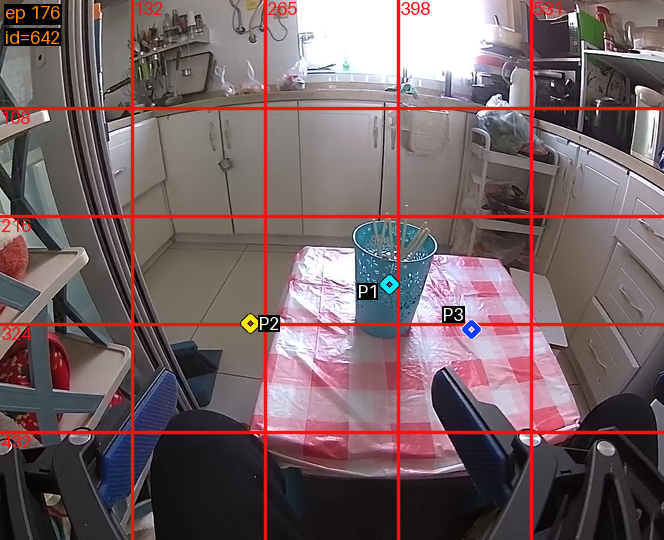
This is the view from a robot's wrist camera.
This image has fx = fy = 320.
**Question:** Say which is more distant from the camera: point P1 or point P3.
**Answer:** Point P3.

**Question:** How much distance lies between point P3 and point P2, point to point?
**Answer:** Around 850 mm.

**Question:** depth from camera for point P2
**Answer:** Around 1158 mm.

